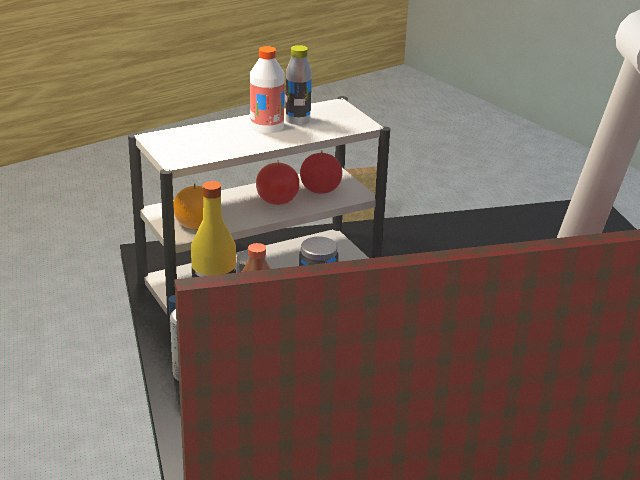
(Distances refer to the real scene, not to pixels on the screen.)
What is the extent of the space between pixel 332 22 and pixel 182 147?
3409 millimetres

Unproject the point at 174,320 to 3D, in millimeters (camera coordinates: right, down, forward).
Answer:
(-235, 130, 1703)

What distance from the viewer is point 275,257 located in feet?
6.854

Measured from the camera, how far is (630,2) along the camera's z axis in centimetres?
428.8

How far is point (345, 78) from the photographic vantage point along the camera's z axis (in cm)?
531.7

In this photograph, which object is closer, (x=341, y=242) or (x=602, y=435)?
(x=602, y=435)

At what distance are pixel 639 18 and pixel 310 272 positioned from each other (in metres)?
0.745

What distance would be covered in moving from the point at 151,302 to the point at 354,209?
0.418 m

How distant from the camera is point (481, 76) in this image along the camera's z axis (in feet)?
16.716

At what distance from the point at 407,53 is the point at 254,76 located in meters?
3.735

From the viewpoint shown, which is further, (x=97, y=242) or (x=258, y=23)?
(x=258, y=23)

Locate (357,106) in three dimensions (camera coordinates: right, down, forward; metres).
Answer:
(0.178, -0.635, 5.012)

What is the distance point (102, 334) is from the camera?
3.338 m

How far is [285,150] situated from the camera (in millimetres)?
1849

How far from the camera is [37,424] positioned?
2.954m

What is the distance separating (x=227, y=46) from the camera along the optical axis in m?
4.790

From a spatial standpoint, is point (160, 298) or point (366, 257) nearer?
point (160, 298)
